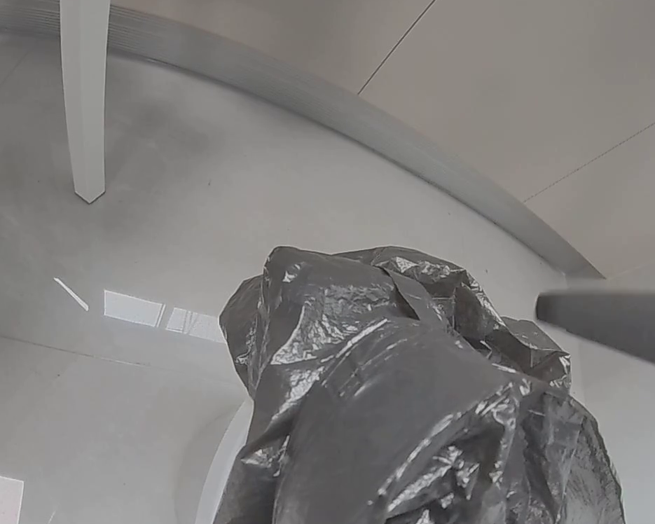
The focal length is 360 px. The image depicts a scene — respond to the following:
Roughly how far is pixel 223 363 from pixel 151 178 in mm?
246

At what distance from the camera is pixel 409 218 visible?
0.644 metres

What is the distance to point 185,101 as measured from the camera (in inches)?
19.91

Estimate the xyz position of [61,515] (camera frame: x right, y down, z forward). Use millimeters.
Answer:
(-233, 213, 210)

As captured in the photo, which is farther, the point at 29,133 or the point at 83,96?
the point at 29,133

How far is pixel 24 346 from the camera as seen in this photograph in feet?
0.866

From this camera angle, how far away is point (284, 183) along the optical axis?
0.526m

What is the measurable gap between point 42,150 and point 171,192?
173 mm

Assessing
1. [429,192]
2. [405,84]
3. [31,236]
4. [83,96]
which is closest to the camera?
[83,96]

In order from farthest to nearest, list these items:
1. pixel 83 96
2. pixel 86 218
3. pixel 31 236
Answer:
pixel 86 218 > pixel 31 236 > pixel 83 96

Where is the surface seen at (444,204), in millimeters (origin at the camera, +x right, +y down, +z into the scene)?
(231, -118, 730)

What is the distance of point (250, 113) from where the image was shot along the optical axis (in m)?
0.559

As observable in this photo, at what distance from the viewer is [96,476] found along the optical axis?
0.802 feet

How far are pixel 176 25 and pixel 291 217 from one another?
0.326m

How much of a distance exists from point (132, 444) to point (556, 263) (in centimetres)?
103.1

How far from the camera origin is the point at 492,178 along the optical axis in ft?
2.085

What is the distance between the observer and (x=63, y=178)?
1.185 ft

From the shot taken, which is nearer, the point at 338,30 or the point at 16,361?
the point at 16,361

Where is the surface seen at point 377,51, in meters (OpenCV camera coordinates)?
(0.069, -0.275, 0.462)

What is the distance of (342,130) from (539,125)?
0.317m

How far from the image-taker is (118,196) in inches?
15.23

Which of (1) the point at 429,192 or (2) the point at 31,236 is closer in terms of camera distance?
(2) the point at 31,236

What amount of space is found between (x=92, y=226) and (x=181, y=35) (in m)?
0.322
